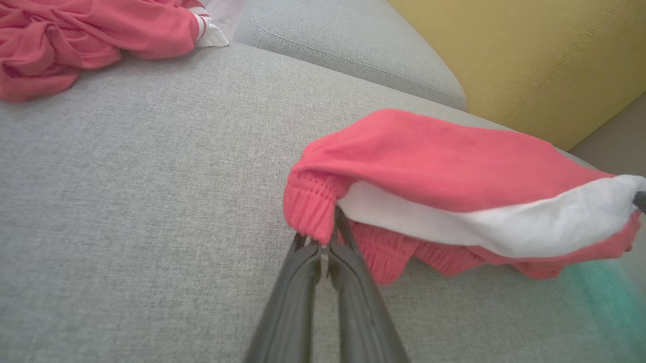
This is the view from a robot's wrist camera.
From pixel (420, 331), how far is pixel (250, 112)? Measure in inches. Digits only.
7.5
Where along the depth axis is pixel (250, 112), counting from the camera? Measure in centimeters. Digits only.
19.8
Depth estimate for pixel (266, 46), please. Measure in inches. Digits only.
17.7
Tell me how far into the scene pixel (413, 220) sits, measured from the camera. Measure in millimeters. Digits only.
103
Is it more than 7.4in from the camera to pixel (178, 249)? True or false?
False.
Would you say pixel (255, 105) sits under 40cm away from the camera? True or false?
True.
